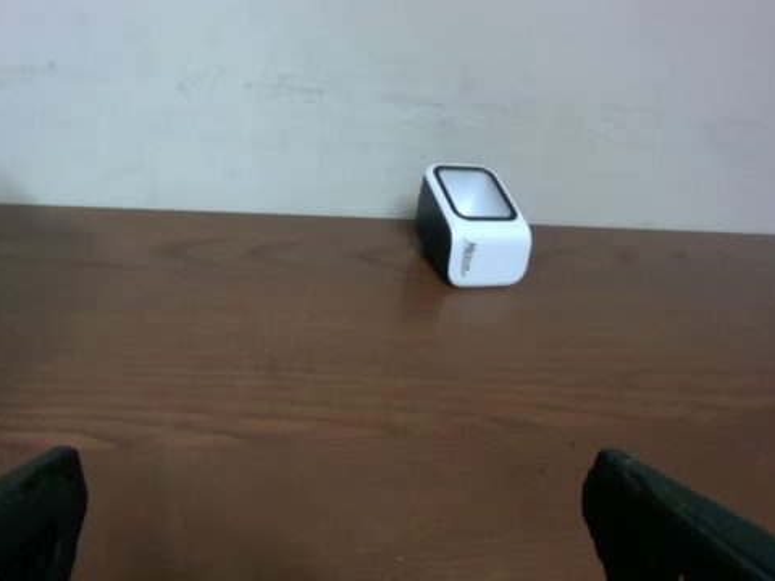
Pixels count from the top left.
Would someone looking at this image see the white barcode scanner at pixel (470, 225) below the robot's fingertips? no
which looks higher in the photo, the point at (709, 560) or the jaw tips the jaw tips
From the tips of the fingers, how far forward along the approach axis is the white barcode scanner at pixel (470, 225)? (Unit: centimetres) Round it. 38
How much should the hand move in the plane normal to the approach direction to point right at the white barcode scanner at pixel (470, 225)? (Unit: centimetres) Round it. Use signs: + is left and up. (-12, -8)
